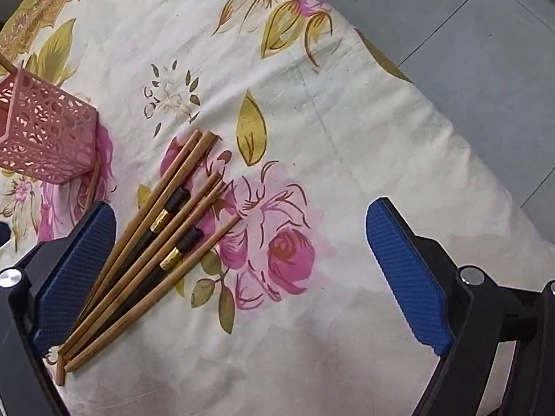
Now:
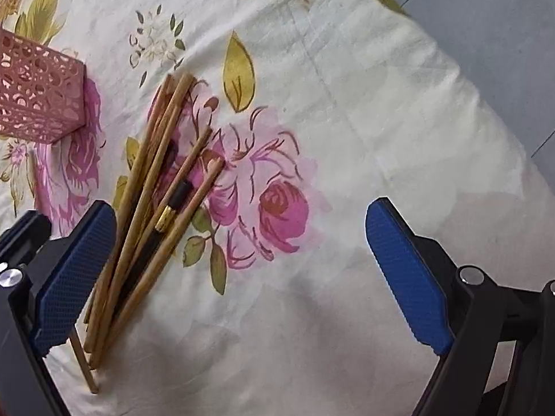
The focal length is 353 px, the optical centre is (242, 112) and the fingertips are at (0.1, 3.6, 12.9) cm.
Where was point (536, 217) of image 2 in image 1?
[523, 256]
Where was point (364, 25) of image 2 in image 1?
[369, 88]
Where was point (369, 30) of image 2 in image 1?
[373, 93]
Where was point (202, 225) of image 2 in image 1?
[212, 268]
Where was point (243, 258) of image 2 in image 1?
[251, 300]
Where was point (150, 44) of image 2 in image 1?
[165, 97]
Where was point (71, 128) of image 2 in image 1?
[81, 171]
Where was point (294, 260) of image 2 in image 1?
[300, 301]
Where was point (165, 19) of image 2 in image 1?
[181, 75]
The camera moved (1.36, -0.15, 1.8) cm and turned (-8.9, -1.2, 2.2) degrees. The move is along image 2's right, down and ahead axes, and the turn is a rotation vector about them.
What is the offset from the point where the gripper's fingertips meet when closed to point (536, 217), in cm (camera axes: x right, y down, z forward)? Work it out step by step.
Match in image 1: (523, 256)
Lens distortion: too large to triangulate
Depth ≈ 12.0 cm
Right of the camera ≈ 14.3 cm
Down from the camera ≈ 5.1 cm
Offset = (right, down, depth) - fingertips = (14.3, 5.1, 12.0) - (0.1, 3.6, 12.9) = (14.2, 1.5, -0.9) cm
Between the fingers? no
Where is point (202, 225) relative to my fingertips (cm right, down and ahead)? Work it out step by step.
Match in image 1: (212, 268)
Lens distortion: significant, but it mostly cancels in the depth
Without the rotation = (212, 268) rotated by (8.9, 1.2, -2.2) degrees = (226, 207)
Parallax in x = 226 - 202 = 24 px
Pixels from centre = 226 - 242 = -16 px
Depth = (focal length × move right - pixels from centre × move ahead) / parallax = (353 × 1.36 - (-16) × 1.8) / 24 = (480.08 - (-28.8)) / 24 = 508.88 / 24 = 21.2 cm
Right of the camera ≈ -2.5 cm
Down from the camera ≈ 7.1 cm
Offset = (right, down, depth) - fingertips = (-2.5, 7.1, 21.2) - (0.1, 3.6, 12.9) = (-2.6, 3.5, 8.3) cm
Between the fingers? no
